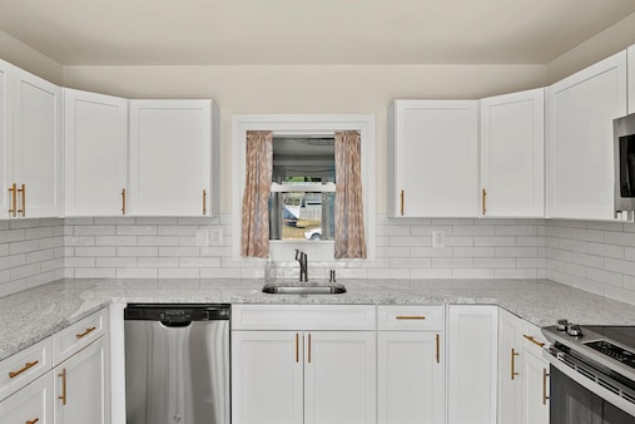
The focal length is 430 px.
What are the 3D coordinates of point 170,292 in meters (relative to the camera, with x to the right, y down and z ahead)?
(-0.92, 0.51, 2.69)

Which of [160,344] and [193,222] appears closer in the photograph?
[160,344]

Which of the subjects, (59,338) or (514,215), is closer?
(59,338)

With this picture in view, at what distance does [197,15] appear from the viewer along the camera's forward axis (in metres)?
2.36

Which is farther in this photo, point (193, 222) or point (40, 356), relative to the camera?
point (193, 222)

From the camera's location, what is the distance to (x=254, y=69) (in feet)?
10.7

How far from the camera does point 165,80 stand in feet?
10.7

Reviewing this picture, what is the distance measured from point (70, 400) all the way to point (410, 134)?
8.37 ft

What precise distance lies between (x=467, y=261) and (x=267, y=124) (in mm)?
1841

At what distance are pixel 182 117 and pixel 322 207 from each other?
125 cm

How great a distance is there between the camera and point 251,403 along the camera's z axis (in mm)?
2693

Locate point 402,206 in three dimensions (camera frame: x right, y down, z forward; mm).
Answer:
(585, -40, 3012)

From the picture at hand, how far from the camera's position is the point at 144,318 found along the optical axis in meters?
2.62

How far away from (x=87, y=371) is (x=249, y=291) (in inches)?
39.9

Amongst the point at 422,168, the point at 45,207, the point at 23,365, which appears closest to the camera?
the point at 23,365

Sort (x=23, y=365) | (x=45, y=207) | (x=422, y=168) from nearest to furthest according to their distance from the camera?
(x=23, y=365), (x=45, y=207), (x=422, y=168)

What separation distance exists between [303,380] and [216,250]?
118 cm

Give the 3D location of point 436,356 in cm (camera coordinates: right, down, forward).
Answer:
(73, 89, 270)

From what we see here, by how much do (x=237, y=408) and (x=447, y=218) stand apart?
197 cm

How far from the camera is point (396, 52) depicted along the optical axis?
9.79 ft

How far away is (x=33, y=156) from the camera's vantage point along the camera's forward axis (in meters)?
2.38

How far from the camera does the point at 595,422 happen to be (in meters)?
1.71

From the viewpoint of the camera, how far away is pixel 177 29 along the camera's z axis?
2539mm
